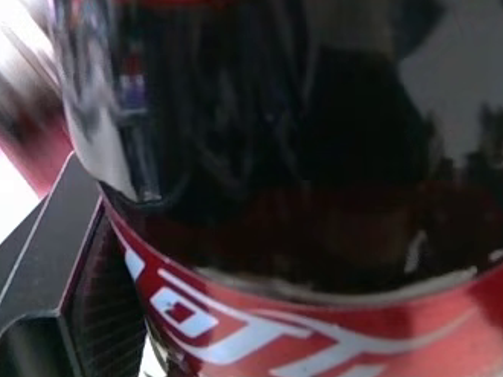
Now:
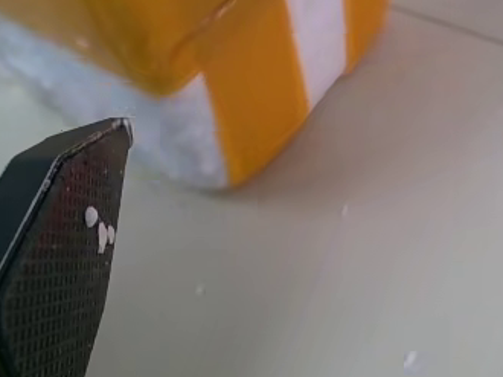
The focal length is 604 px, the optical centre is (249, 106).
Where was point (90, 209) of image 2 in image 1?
on the gripper
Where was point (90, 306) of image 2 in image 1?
on the gripper
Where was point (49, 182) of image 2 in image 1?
on the gripper
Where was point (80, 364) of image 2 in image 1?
on the gripper
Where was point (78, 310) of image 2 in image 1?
on the gripper
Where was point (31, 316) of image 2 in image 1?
on the gripper
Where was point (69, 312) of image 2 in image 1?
on the gripper
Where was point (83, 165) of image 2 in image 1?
on the gripper
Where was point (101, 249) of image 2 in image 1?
on the gripper
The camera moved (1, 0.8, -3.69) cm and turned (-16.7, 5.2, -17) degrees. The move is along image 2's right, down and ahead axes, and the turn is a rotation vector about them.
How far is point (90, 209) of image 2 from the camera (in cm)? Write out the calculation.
Match in image 1: it moves with the camera, so can't triangulate
Depth by eye ~ 8.2 cm
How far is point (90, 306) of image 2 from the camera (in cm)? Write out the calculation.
Match in image 1: it moves with the camera, so can't triangulate
Depth by eye ~ 7.9 cm
